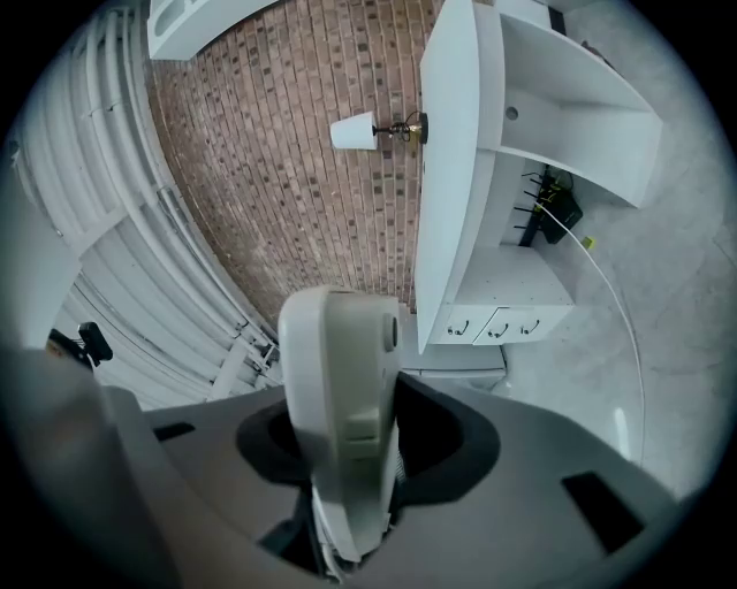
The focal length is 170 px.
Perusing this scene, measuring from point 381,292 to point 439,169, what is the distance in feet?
3.374

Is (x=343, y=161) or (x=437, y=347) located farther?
(x=437, y=347)

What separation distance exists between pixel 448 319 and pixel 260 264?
145.1 cm

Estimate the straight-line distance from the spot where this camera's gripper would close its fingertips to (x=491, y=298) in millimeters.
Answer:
702

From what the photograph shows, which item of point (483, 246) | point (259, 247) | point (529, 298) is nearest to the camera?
point (529, 298)

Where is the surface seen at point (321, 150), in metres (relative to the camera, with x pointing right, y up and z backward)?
(-0.232, 0.714, -0.711)

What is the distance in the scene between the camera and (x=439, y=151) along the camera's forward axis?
433mm

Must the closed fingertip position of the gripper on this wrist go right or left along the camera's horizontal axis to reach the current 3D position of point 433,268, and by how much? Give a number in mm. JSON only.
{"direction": "right", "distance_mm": 247}

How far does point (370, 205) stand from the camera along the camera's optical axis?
0.908 meters

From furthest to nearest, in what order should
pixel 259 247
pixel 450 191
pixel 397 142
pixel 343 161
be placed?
1. pixel 259 247
2. pixel 343 161
3. pixel 397 142
4. pixel 450 191

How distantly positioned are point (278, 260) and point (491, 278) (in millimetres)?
1414

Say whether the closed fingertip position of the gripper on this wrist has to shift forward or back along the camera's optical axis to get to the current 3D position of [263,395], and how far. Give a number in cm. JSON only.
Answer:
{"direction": "back", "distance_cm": 4.3}

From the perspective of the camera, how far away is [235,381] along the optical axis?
188.3cm

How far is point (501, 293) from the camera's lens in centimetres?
61.6

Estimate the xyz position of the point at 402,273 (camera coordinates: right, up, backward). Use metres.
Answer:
(0.244, 0.143, -1.228)

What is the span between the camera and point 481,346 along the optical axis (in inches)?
46.43

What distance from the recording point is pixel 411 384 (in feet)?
0.262

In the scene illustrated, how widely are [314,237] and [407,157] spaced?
0.731 metres

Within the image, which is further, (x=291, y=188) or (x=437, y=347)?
(x=437, y=347)

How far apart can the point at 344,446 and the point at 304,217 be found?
3.789 ft

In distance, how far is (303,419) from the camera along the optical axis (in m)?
0.055

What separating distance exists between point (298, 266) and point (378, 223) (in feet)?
2.344

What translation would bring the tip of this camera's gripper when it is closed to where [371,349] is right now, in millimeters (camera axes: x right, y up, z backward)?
(8, 32, 44)

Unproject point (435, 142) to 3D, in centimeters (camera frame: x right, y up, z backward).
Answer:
(22.5, 50.5, -45.2)

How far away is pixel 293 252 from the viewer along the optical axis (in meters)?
1.211

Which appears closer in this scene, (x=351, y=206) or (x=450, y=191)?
(x=450, y=191)

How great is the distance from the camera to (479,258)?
0.785 metres
